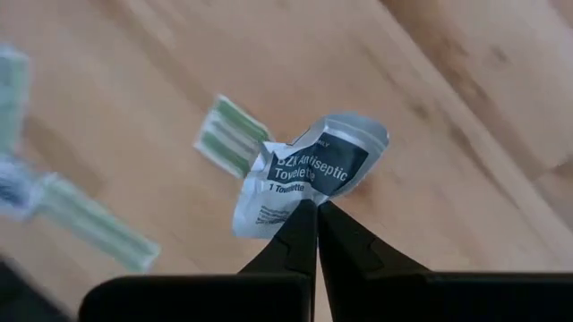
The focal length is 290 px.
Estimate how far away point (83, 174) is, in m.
0.19
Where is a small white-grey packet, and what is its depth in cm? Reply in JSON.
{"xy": [311, 169], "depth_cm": 10.3}
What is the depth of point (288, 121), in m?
0.15
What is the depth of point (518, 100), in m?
0.13
